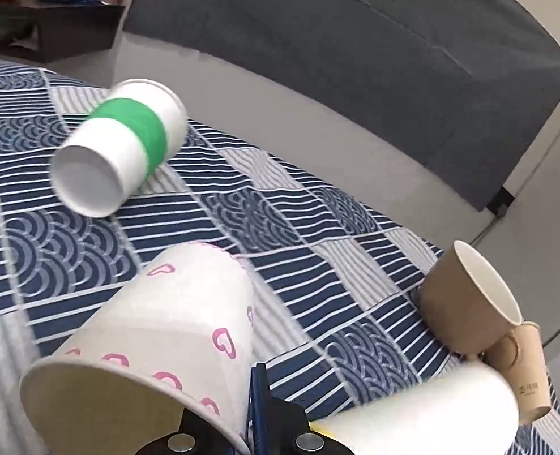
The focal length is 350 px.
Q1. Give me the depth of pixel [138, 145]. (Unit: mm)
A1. 193 mm.

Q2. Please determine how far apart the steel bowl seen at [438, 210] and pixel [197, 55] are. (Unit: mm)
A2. This photo doesn't show any steel bowl.

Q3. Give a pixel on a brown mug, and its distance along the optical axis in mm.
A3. [469, 303], 249 mm

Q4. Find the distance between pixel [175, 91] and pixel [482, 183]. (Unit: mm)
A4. 905 mm

